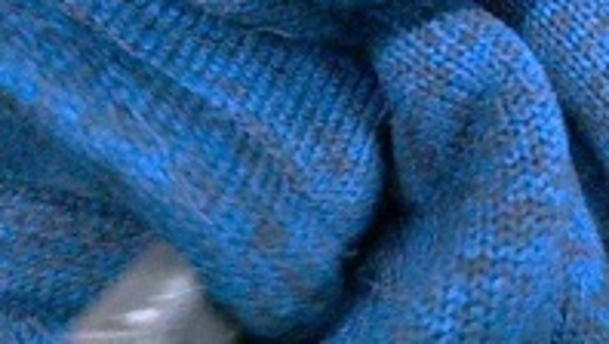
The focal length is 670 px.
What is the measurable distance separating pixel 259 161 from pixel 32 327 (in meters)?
0.04

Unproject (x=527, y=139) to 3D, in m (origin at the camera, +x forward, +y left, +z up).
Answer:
(0.072, -0.025, 0.004)

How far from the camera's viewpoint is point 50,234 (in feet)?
0.30

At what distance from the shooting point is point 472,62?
75mm

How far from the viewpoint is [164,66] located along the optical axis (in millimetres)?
80

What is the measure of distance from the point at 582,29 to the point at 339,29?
0.03m

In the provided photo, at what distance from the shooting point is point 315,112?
80 mm

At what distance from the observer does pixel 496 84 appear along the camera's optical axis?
74 millimetres

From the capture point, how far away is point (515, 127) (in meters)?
0.07

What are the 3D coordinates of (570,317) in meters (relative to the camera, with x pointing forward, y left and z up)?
(0.071, -0.030, -0.017)

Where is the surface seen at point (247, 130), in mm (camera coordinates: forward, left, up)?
(78, 6, 5)

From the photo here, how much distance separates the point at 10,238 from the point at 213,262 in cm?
3.3

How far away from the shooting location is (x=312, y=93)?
81mm

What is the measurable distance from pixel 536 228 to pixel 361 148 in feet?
0.07

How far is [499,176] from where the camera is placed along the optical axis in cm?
7.1

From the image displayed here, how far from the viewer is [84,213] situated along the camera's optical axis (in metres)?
0.09
